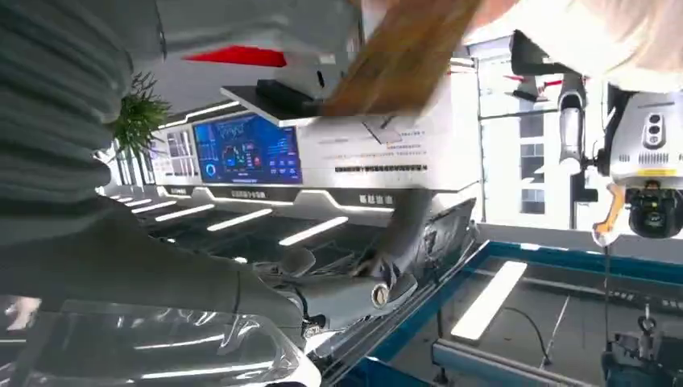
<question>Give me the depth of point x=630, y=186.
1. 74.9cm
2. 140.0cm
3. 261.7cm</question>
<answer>2</answer>
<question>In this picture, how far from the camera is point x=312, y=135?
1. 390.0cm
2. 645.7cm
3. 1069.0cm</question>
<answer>2</answer>
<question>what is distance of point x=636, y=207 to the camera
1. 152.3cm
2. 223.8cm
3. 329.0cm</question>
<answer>1</answer>
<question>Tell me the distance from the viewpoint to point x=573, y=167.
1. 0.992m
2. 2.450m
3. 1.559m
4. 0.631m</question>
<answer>3</answer>
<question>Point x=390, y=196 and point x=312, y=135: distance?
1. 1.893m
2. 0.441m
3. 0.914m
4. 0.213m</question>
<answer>1</answer>
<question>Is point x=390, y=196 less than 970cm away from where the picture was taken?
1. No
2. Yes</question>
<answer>2</answer>
